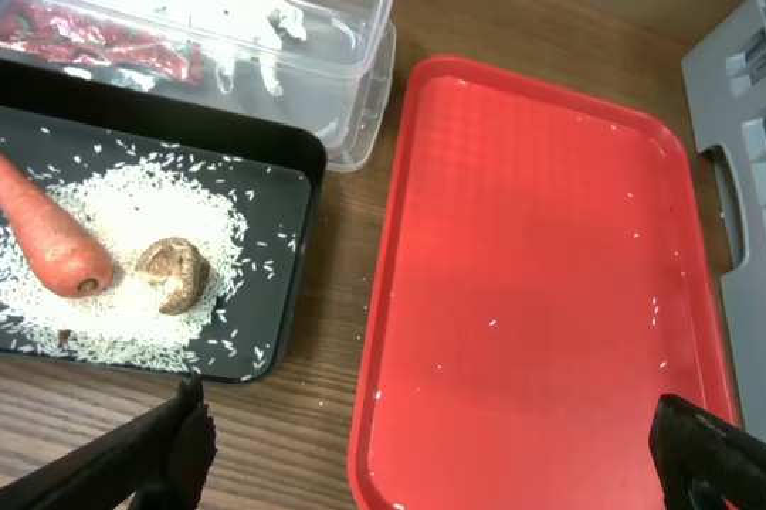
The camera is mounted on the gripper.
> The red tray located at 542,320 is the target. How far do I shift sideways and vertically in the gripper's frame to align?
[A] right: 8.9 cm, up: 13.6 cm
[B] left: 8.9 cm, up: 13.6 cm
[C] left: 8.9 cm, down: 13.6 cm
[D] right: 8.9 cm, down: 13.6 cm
[D]
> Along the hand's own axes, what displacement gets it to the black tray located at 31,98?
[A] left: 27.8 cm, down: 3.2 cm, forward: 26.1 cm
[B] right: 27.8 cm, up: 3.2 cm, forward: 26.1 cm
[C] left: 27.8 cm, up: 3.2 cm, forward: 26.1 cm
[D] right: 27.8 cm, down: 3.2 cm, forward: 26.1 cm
[C]
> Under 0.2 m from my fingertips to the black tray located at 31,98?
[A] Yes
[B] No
[B]
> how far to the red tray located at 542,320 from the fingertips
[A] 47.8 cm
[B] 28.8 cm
[B]
